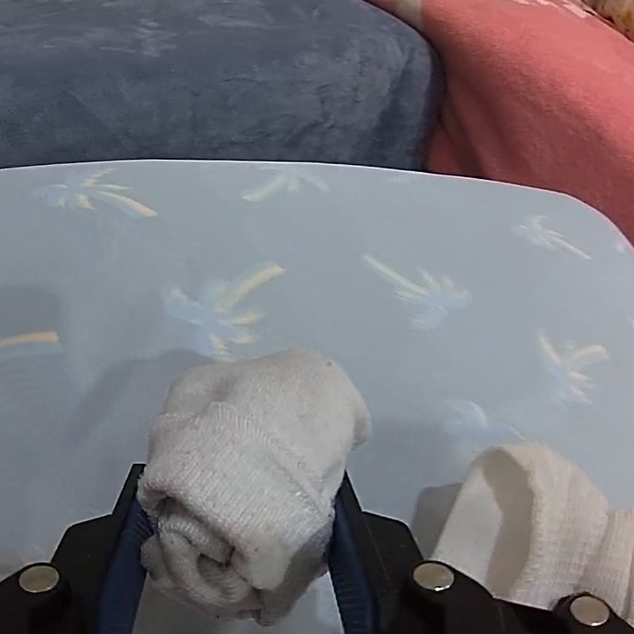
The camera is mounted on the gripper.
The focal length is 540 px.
far object the blue-grey cushion vs the white sock @ [249, 440]:
The blue-grey cushion
breadth of the white sock @ [249, 440]:
0.037 meters
